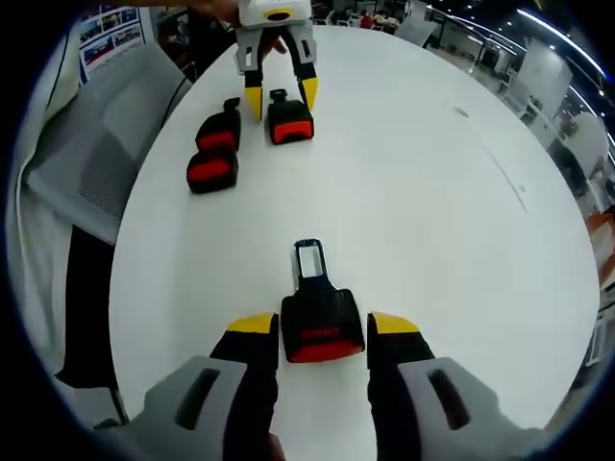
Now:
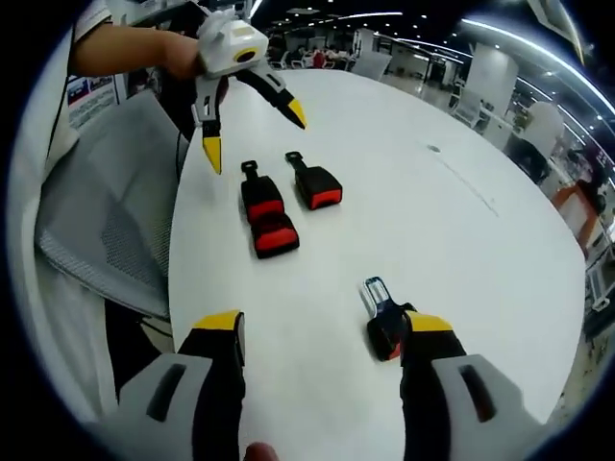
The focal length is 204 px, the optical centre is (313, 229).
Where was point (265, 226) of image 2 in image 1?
[206, 157]
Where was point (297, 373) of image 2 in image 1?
[183, 329]
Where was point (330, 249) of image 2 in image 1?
[274, 191]
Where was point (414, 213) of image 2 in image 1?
[416, 171]
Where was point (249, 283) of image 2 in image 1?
[176, 218]
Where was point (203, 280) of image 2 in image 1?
[145, 212]
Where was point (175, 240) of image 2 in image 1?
[141, 173]
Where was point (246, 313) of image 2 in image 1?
[163, 249]
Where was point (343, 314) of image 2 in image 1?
[254, 277]
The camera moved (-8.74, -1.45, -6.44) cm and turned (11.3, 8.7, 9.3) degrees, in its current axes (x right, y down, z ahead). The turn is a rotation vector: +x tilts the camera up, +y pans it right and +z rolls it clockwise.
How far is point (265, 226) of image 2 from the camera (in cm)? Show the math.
Match in image 1: (206, 157)
Lens distortion: too large to triangulate
Depth by eye ≈ 22.6 cm
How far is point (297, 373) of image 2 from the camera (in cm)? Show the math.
Match in image 1: (183, 329)
Lens distortion: too large to triangulate
Depth by eye ≈ 15.1 cm
